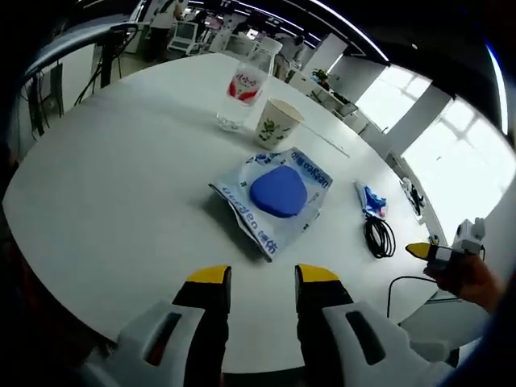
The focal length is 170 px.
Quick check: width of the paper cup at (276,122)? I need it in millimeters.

59 millimetres

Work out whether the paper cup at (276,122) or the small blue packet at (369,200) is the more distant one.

The small blue packet

